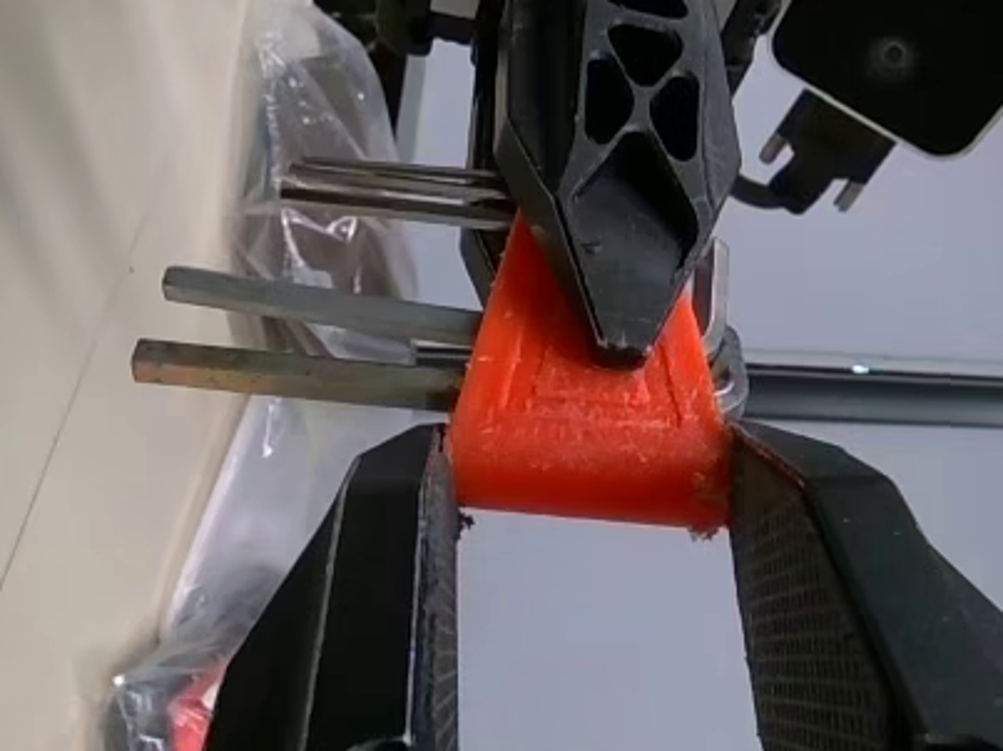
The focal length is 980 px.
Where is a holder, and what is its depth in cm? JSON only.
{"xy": [581, 416], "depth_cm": 9.8}
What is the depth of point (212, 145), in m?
0.519
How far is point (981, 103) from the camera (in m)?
0.147
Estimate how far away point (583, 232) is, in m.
0.102
